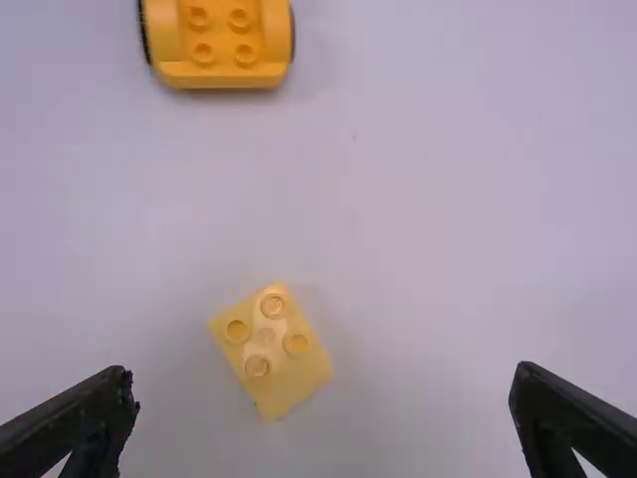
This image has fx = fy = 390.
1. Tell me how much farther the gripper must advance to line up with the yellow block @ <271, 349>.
About 4.1 cm.
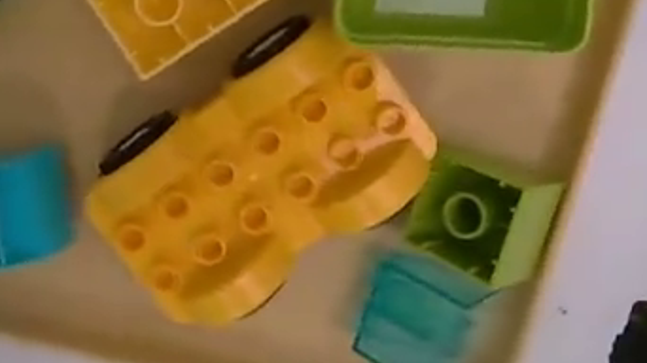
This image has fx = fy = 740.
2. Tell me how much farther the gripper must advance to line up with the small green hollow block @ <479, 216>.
About 11.5 cm.
